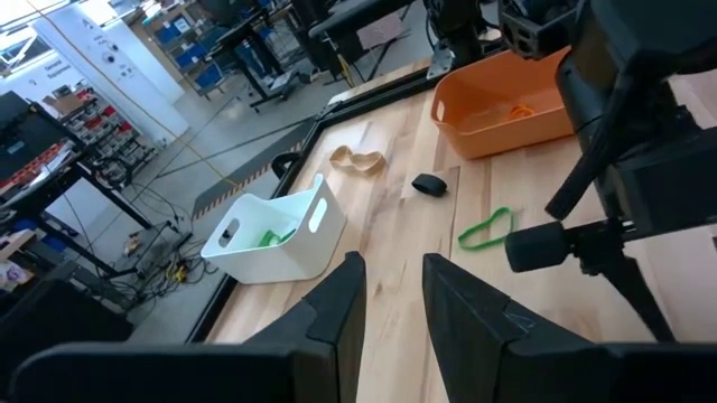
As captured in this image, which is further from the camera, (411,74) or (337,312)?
(411,74)

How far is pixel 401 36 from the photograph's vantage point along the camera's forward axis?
3.758 m

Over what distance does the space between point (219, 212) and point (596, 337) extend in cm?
317.7

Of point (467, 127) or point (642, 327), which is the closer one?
point (642, 327)

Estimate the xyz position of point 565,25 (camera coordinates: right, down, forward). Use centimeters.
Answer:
(12.9, -11.4, 22.7)

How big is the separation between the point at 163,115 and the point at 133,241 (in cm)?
277.5

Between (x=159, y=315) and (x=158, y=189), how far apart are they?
252.0 cm

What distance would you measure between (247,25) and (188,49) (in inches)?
77.47

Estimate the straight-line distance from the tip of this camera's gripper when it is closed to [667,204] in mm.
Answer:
149

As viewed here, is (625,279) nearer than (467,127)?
Yes

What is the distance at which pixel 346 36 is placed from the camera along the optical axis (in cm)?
113.9

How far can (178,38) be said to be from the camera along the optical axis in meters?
5.351

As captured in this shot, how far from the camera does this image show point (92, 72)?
4.558 meters

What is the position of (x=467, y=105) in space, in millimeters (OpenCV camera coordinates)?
(167, -156, 569)

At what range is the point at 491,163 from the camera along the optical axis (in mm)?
484

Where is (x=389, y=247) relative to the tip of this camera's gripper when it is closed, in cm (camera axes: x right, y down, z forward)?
(2.5, 3.6, 36.0)

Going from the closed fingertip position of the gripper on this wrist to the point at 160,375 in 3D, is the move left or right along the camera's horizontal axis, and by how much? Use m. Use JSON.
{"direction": "left", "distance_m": 0.030}

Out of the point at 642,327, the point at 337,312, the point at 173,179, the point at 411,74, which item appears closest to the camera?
the point at 337,312

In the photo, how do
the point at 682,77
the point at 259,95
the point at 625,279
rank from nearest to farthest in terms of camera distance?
the point at 625,279, the point at 682,77, the point at 259,95

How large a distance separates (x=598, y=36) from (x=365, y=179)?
0.457m

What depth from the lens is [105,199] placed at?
3929 millimetres

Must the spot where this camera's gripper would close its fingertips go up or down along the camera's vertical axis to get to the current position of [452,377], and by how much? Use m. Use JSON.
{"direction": "down", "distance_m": 0.020}

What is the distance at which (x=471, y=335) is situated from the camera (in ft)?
0.231

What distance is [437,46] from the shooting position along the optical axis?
0.793 meters

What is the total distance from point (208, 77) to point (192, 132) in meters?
0.934

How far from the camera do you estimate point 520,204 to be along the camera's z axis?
41.0 centimetres

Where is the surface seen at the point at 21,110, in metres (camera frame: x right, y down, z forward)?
(-2.408, -0.671, 2.549)
